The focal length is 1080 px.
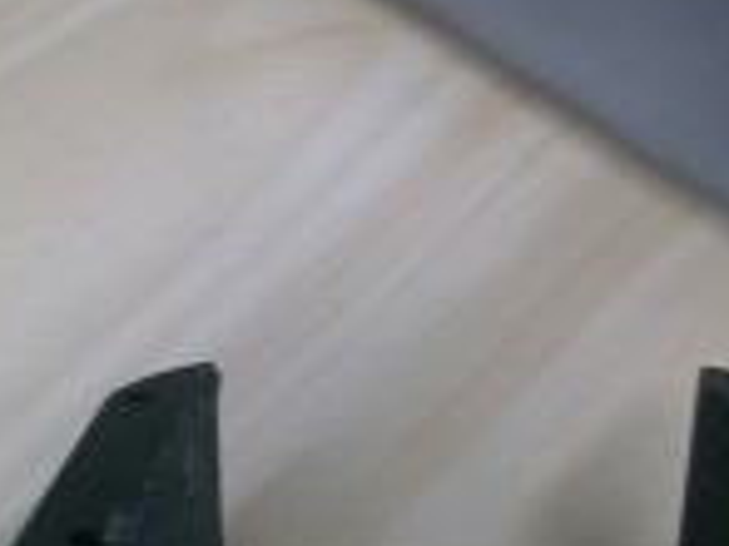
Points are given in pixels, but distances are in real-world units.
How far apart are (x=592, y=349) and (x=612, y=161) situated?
0.028m

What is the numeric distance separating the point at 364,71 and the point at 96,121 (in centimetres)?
3.5

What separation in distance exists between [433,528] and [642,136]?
6.1 centimetres

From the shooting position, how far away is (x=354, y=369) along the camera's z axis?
0.122m

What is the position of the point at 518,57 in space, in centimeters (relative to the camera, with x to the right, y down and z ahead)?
(2.1, -2.9, 14.8)

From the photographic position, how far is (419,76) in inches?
5.71

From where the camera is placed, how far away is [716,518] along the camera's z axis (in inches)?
3.49

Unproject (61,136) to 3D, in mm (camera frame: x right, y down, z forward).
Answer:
(-38, -17, 137)

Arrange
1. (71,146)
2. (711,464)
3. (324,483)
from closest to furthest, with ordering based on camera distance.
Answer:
1. (711,464)
2. (324,483)
3. (71,146)

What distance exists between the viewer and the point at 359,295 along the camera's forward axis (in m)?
0.127

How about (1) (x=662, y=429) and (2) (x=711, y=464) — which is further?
(1) (x=662, y=429)

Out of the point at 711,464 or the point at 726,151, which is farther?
the point at 726,151

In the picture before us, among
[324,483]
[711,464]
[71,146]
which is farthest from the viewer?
[71,146]

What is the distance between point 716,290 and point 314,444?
0.172ft

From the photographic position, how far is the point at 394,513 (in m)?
0.113

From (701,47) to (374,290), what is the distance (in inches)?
2.37

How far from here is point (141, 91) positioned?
14.1 cm

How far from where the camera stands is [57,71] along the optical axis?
0.142 m

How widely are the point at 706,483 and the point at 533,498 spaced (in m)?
0.028

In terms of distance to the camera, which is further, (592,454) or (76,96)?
(76,96)

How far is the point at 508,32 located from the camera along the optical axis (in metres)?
0.150

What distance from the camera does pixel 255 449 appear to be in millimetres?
116

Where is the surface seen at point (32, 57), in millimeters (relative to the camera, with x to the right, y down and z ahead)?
(-43, -28, 143)
